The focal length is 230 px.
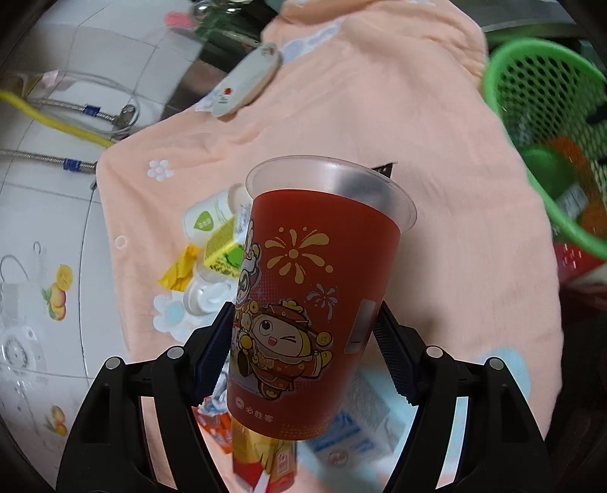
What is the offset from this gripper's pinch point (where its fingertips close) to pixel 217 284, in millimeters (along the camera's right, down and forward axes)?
(-106, 13, 138)

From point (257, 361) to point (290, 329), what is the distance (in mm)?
20

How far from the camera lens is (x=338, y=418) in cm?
13.3

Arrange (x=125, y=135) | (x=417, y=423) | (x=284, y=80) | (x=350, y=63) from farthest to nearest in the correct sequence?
(x=125, y=135)
(x=284, y=80)
(x=350, y=63)
(x=417, y=423)

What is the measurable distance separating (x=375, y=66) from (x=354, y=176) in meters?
0.20

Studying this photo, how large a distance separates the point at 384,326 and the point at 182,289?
0.28 metres

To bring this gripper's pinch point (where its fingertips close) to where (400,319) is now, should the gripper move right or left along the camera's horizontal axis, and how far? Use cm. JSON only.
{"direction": "right", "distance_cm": 7.1}

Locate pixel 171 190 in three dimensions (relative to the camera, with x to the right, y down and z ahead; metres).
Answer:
(-0.227, -0.093, 0.344)

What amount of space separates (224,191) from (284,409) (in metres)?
0.23

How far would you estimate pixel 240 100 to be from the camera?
328 millimetres

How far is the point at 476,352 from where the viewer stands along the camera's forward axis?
0.377ft

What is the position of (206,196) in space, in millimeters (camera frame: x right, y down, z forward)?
(-160, -80, 351)

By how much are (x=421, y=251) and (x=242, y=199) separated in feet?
0.64

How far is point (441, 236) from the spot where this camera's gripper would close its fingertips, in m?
0.10

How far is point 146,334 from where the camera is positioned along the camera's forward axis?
30.7 cm

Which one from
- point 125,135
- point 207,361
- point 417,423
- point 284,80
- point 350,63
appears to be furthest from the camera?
point 125,135

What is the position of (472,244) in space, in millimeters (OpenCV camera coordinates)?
(113, 0, 129)

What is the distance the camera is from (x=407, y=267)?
0.16 meters

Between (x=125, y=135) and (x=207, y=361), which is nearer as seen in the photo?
(x=207, y=361)

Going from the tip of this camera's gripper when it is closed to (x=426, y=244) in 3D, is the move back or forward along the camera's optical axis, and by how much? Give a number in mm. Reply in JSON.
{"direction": "forward", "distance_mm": 22}

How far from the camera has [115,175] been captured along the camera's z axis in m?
0.29

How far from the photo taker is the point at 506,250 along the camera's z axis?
0.11 meters

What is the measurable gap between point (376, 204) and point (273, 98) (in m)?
0.30

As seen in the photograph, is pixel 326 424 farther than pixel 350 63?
No

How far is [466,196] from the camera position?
0.13 metres

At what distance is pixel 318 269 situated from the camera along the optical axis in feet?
0.27

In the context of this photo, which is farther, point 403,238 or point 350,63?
point 350,63
